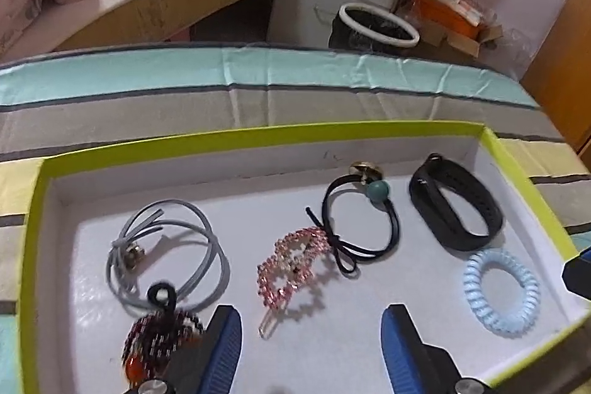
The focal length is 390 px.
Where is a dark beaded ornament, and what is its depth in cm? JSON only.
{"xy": [158, 334], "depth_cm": 12.9}
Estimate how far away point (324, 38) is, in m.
1.222
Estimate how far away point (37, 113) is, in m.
0.209
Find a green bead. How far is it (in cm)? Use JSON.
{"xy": [378, 192], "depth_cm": 21.6}
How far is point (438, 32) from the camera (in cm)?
124.4
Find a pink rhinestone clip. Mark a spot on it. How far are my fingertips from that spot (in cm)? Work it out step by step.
Where the fingertips would meet: pixel (313, 315), depth ≈ 13.1 cm
Pink rhinestone clip: pixel (294, 271), depth ≈ 18.1 cm
Ahead = object depth − fingertip depth = 18.1 − 13.1 = 5.0 cm
Right of the fingertips ≈ -0.9 cm
Down from the fingertips ≈ -0.8 cm
Straight-line distance = √(ahead² + right² + down²) = √(5.0² + (-0.9)² + (-0.8)²) = 5.1 cm
